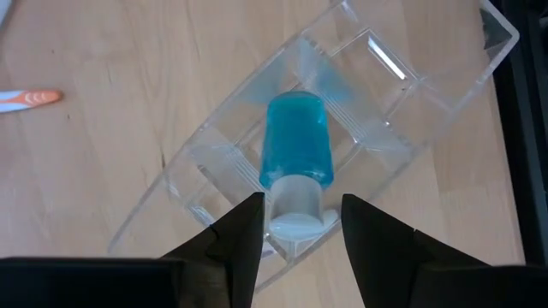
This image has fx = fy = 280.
<question>The surface at column 162, row 52 nearer to the lens than the teal tube seen at column 294, row 146?</question>
<answer>No</answer>
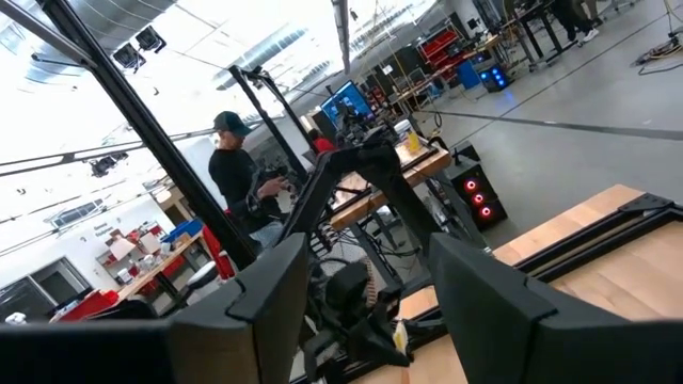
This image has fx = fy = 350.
<question>The lit monitor seen at column 349, row 100 nearer to the lens than the surface at column 156, row 17?</question>
<answer>No</answer>
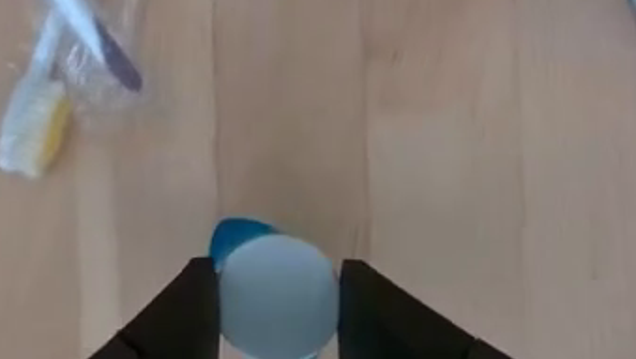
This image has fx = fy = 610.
<question>The surface at column 107, row 207 nearer to the lens than the surface at column 272, row 339?</question>
<answer>No</answer>
